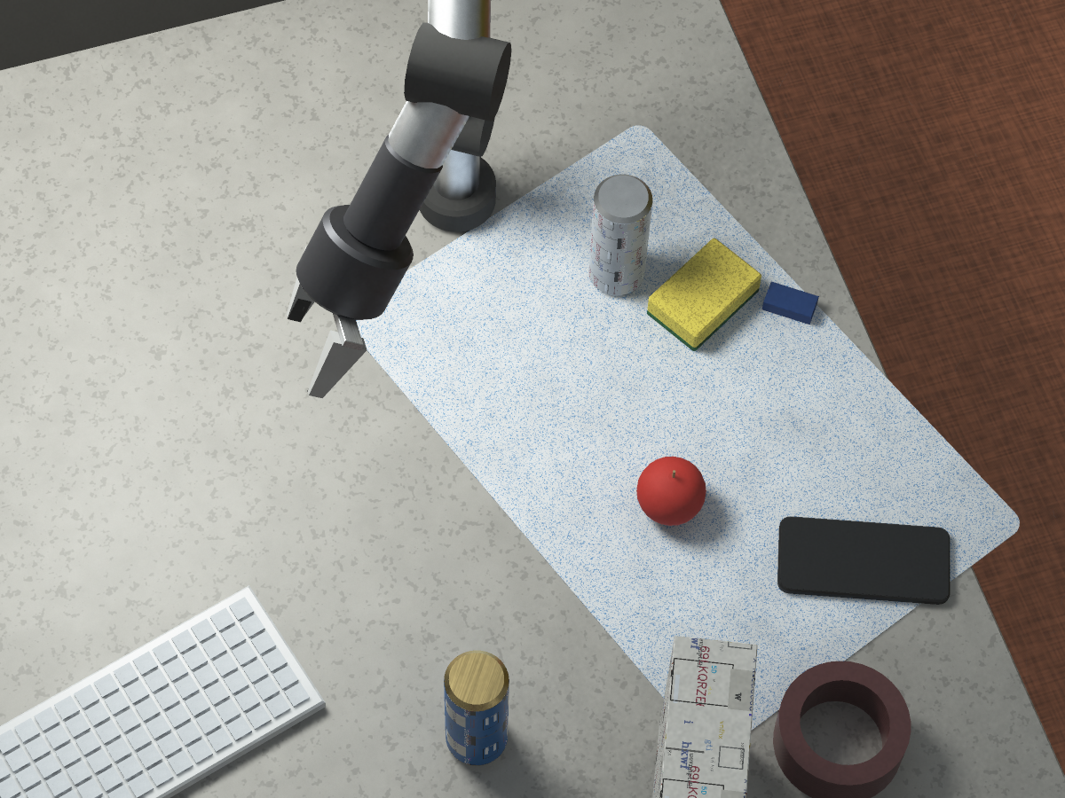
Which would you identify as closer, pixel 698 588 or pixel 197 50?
pixel 698 588

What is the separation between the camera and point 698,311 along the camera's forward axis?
237.4 cm

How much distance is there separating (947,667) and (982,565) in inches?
28.97

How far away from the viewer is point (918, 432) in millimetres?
2351

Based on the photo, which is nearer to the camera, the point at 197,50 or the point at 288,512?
the point at 288,512

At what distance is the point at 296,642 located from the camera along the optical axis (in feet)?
7.358

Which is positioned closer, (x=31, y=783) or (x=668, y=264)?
(x=31, y=783)

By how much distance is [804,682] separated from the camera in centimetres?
218.1

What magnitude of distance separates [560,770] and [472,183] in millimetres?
566

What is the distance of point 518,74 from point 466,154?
207 mm

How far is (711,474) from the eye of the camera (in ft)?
7.633

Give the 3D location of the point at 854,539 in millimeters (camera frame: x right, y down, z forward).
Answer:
(286, 125, 2289)

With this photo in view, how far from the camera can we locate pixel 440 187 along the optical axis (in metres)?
2.410

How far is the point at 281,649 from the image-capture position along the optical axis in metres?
2.224

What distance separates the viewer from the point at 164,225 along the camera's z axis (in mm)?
2443

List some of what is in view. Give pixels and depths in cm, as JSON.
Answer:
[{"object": "block", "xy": [790, 302], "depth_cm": 239.7}, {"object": "phone", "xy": [863, 560], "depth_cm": 227.9}]

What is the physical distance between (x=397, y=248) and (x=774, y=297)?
606 mm

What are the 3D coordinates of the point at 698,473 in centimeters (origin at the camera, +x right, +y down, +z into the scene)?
(14.7, 6.5, 227.6)
